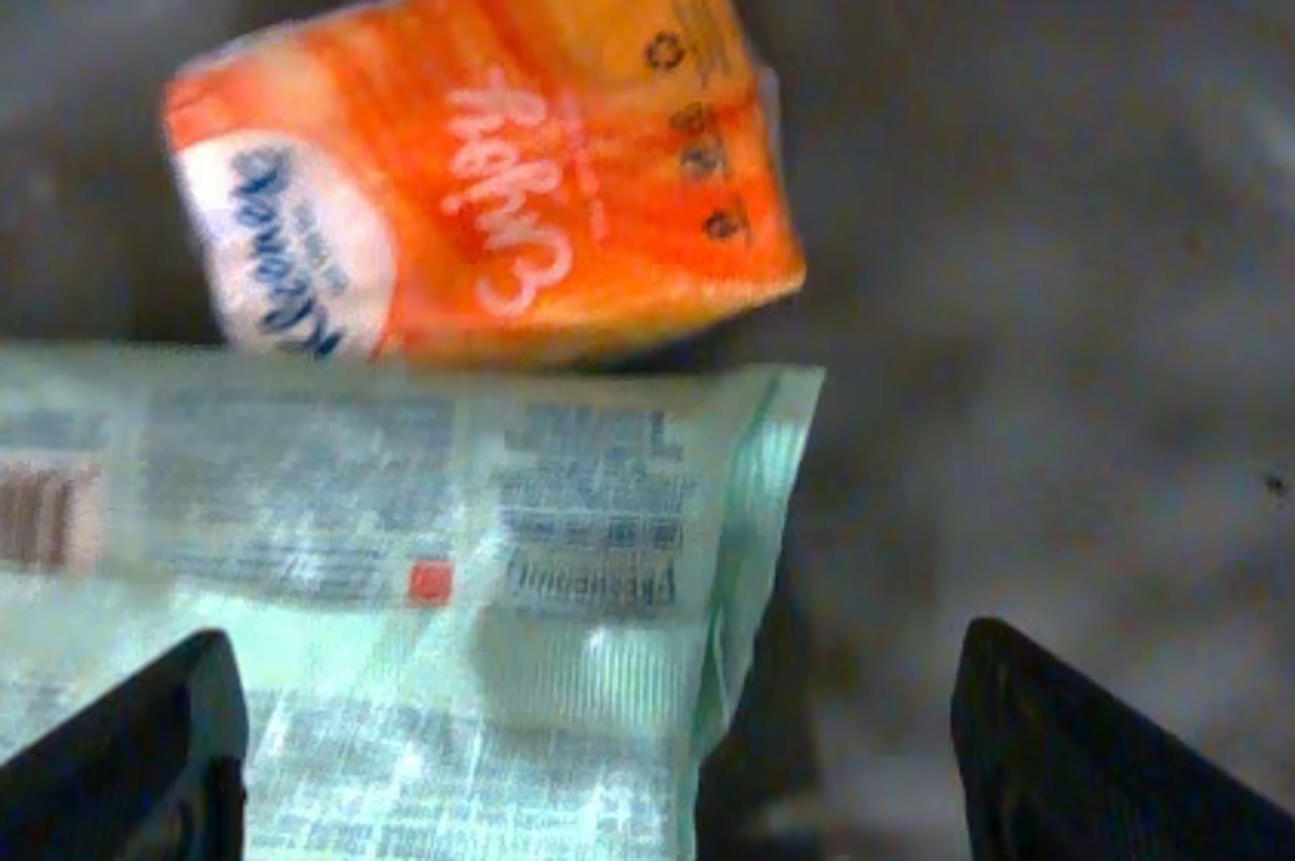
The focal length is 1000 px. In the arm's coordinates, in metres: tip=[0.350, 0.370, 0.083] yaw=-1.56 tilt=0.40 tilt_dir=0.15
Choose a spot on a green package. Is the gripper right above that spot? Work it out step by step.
Green package: at (469, 545)
Going straight down, the gripper lands at: (607, 607)
Gap right in the picture: about -0.017 m
Gap up in the picture: about 0.006 m
Picture right, in the arm's axes = (cos(yaw), sin(yaw)) = (cos(-1.56), sin(-1.56)) = (0.011, -1.000)
Picture up, in the arm's axes = (-sin(yaw), cos(yaw)) = (1.000, 0.011)
Move = gap right * picture right + gap up * picture up = -0.017 * (0.011, -1.000) + 0.006 * (1.000, 0.011) = (0.006, 0.017) m
Goal = tip + move = (0.350, 0.370) + (0.006, 0.017) = (0.356, 0.387) m
Distance to move = sqrt(0.006^2 + 0.017^2) = 0.018 m
Lined up (within 0.02 m)? 0.018 < 0.02, so yes
